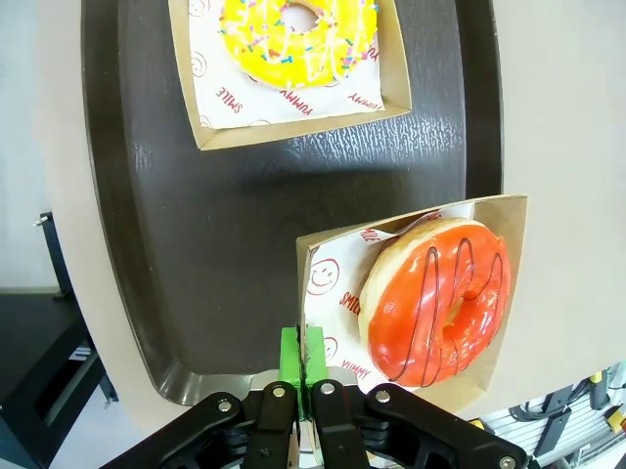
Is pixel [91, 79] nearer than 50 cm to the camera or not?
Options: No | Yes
Yes

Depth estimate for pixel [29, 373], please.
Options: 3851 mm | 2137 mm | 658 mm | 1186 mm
658 mm

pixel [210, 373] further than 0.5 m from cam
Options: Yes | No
No

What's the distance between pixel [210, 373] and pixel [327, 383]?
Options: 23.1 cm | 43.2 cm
23.1 cm

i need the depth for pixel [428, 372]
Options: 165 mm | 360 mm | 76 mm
165 mm

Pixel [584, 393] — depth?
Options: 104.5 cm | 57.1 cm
57.1 cm

